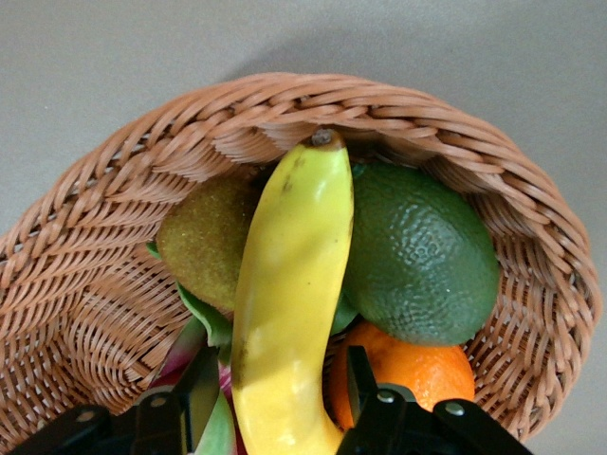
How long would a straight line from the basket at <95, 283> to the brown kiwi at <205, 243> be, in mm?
Roughly 110 millimeters.
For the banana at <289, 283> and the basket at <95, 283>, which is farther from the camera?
The basket, it's more distant.
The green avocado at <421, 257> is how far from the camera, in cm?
Its depth is about 13.2 centimeters.
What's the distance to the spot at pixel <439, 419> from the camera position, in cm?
It's roughly 10.2 centimeters from the lens.
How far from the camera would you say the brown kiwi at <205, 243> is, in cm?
It's roughly 15.1 centimeters from the lens.
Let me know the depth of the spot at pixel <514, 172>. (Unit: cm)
Its depth is about 11.8 centimeters.
